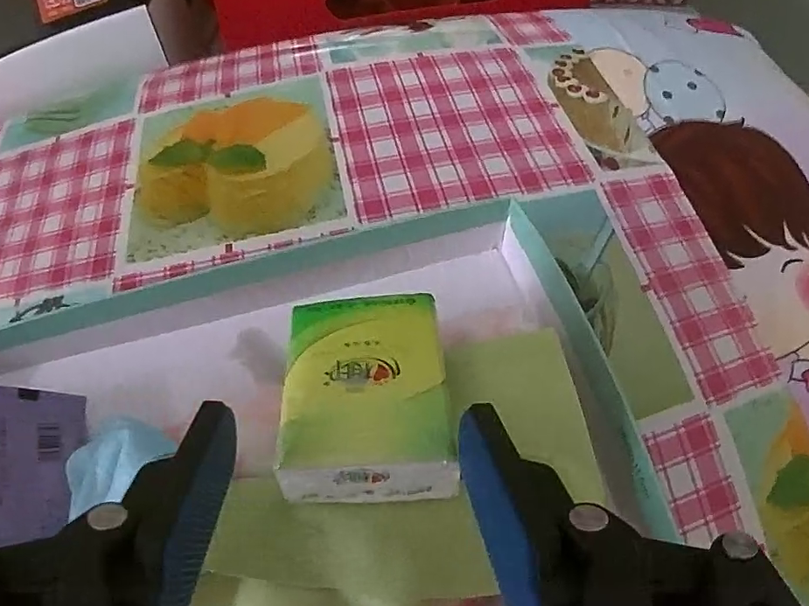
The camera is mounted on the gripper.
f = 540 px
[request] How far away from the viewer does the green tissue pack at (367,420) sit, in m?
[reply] approx. 0.136m
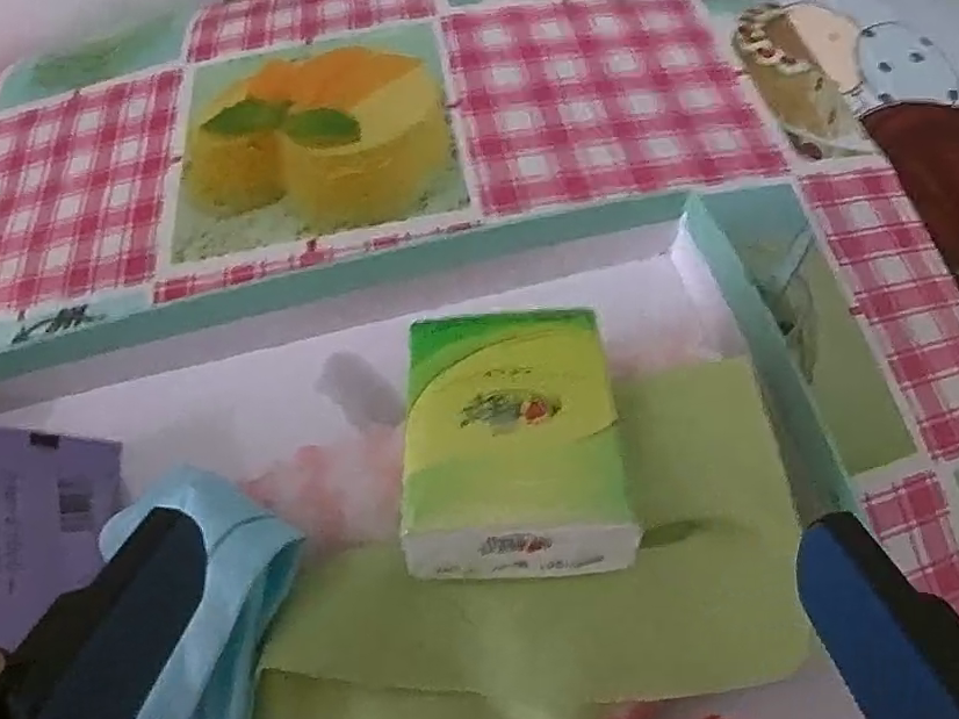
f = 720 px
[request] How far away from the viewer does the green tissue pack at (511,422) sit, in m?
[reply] approx. 0.150m
